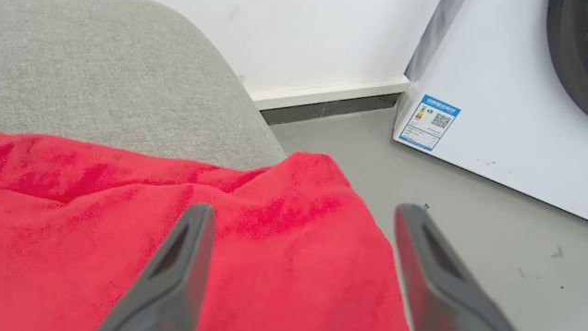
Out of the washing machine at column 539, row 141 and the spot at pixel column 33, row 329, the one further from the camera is the washing machine at column 539, row 141.
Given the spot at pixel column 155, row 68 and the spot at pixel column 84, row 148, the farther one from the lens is the spot at pixel column 155, row 68.
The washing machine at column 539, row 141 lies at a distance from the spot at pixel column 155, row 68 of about 75.0 cm.
